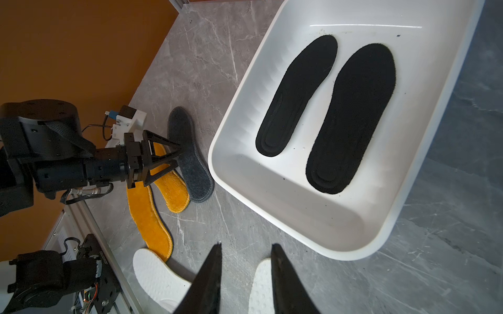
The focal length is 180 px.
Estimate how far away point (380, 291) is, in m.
0.211
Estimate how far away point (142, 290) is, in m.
0.364
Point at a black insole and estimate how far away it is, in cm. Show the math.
Location: (310, 68)
Opposite edges: (259, 152), (329, 35)
Size in pixels = sqrt((329 - 259)^2 + (152 - 35)^2) = 136 px
Actual size: about 23.8 cm
Depth = focal length * actual size / size in pixels = 180 * 23.8 / 136 = 31.5 cm
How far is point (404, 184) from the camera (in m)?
0.171
